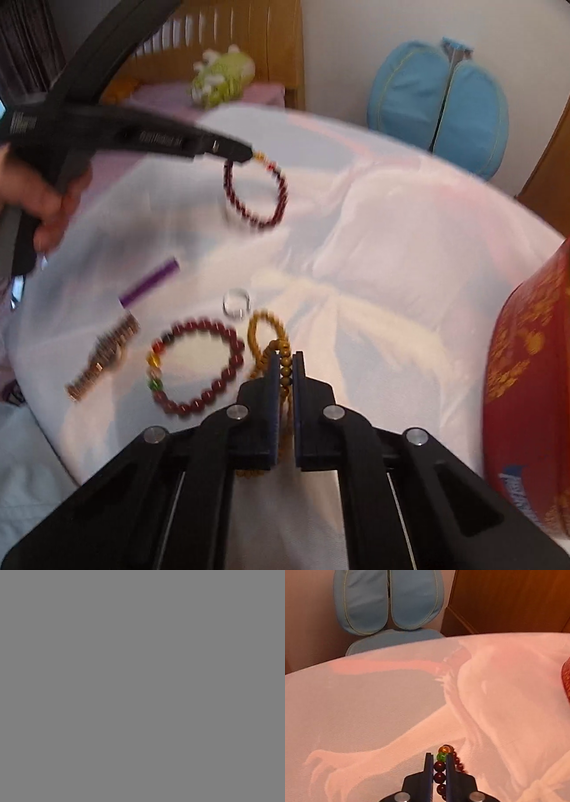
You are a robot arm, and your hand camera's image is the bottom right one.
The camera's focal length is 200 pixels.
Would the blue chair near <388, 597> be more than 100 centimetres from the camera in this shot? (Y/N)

N

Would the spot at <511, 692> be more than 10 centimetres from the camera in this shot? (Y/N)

Y

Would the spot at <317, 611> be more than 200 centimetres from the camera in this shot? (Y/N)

N

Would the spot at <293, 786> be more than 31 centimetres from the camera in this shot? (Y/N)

N

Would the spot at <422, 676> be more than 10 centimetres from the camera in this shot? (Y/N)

Y

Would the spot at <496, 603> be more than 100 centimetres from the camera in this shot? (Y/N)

N

